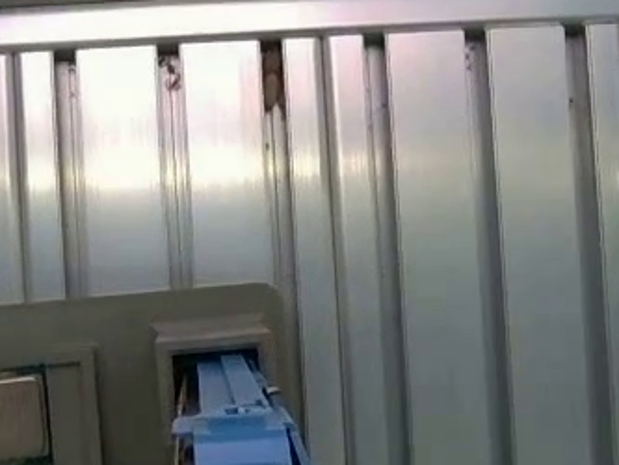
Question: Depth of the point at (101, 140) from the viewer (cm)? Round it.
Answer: 28

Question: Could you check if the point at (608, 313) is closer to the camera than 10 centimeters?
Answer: No

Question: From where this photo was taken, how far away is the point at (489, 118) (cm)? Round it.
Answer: 30

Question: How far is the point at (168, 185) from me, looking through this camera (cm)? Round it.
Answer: 28

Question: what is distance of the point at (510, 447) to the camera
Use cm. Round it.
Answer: 30

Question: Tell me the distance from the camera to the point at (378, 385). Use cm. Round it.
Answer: 29

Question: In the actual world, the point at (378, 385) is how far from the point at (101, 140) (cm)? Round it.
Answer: 14

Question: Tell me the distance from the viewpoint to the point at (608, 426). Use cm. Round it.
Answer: 30

